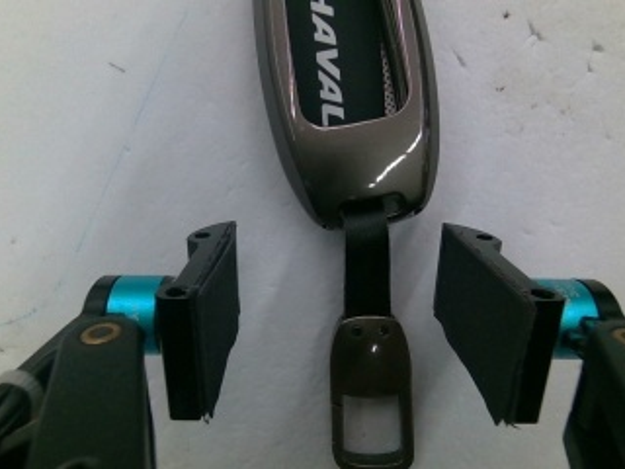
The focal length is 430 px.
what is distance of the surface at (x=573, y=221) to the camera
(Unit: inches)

~4.5in

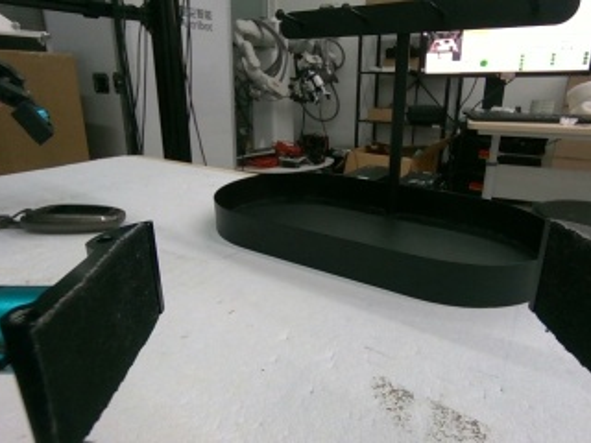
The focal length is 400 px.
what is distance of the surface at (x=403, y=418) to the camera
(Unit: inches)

~6.4in

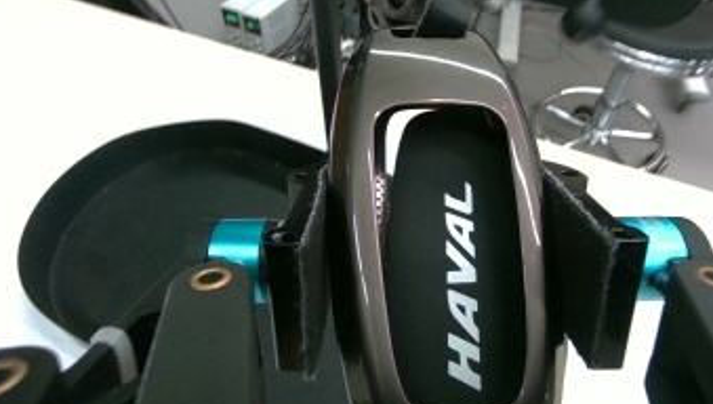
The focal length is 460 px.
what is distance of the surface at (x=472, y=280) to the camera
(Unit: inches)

~3.2in

